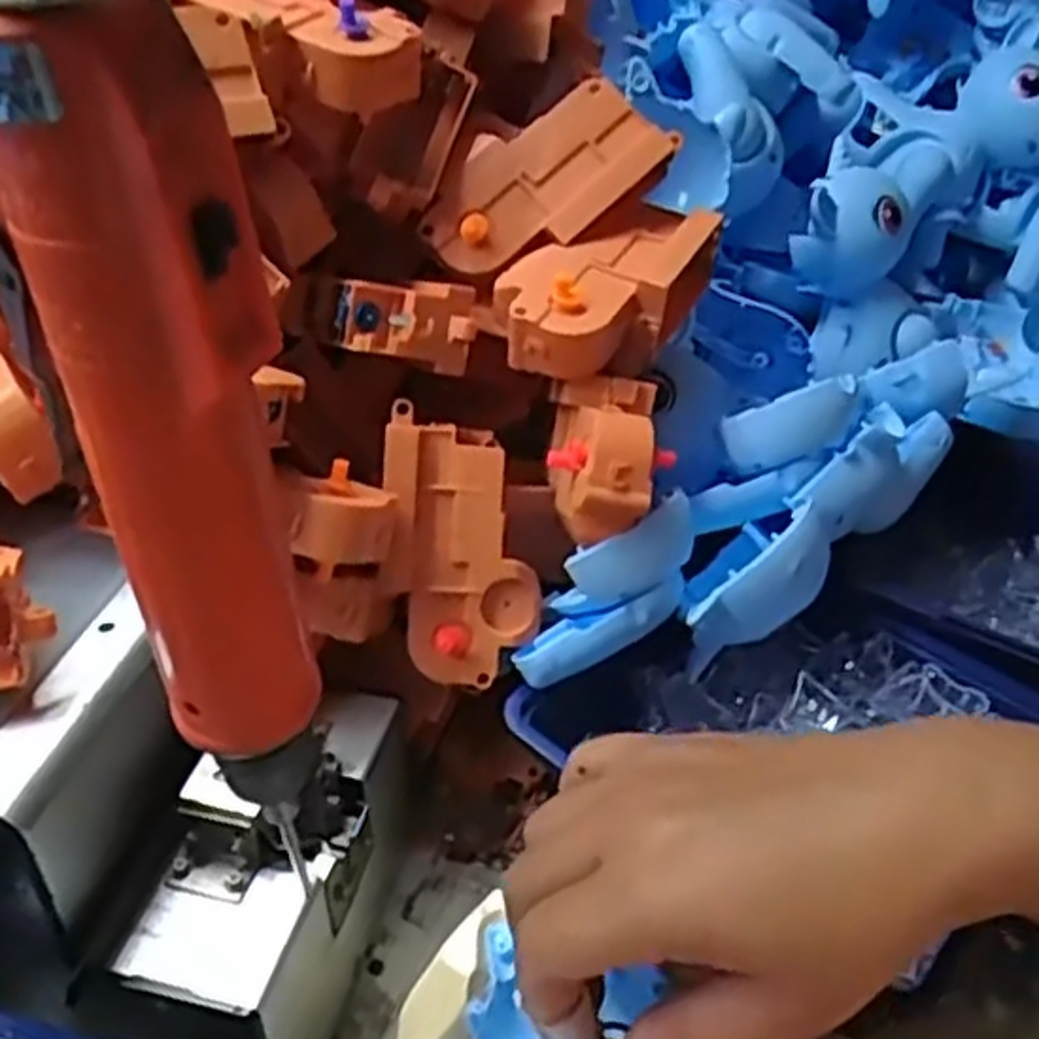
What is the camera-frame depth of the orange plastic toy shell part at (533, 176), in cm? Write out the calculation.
Edges: (439, 257), (646, 119)
Real span parallel to the image plane ≈ 9.6 cm
Apparent span = √((646 - 439)² + (257 - 119)²) = 249 px
Focal length ≈ 1060 px
Depth = focal length × real span / apparent span = 1060 × 9.6 / 249 = 40.9 cm
